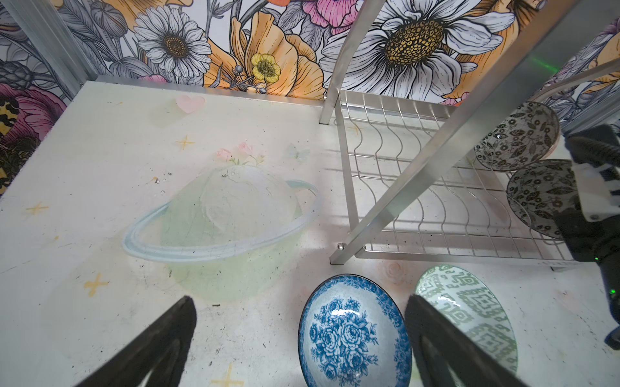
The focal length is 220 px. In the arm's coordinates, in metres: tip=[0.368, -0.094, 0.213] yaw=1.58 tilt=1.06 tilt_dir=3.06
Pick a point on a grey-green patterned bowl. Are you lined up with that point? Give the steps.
Grey-green patterned bowl: at (449, 286)
Where the gripper would land, going straight down: (274, 332)
Offset right in the image: about 0.228 m
Offset up in the image: about 0.046 m
Image right, in the arm's axes = (cos(yaw), sin(yaw)) = (cos(1.58), sin(1.58)) = (-0.009, 1.000)
Image up, in the arm's axes = (-sin(yaw), cos(yaw)) = (-1.000, -0.009)
Move = offset right * image right + offset up * image up = 0.228 * (-0.009, 1.000) + 0.046 * (-1.000, -0.009) = (-0.048, 0.228) m
Goal = tip + move = (0.368, -0.094) + (-0.048, 0.228) = (0.320, 0.134) m
Distance to move = sqrt((-0.048)^2 + 0.228^2) = 0.233 m
Lined up (within 0.02 m)? 0.233 >= 0.02, so no
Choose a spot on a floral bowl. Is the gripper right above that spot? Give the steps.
Floral bowl: at (352, 339)
Where the gripper would land, going straight down: (274, 332)
Offset right in the image: about 0.092 m
Offset up in the image: about -0.008 m
Image right, in the arm's axes = (cos(yaw), sin(yaw)) = (cos(1.58), sin(1.58)) = (-0.009, 1.000)
Image up, in the arm's axes = (-sin(yaw), cos(yaw)) = (-1.000, -0.009)
Move = offset right * image right + offset up * image up = 0.092 * (-0.009, 1.000) + (-0.008) * (-1.000, -0.009) = (0.007, 0.092) m
Goal = tip + move = (0.368, -0.094) + (0.007, 0.092) = (0.375, -0.002) m
Distance to move = sqrt(0.007^2 + 0.092^2) = 0.092 m
Lined up (within 0.02 m)? 0.092 >= 0.02, so no
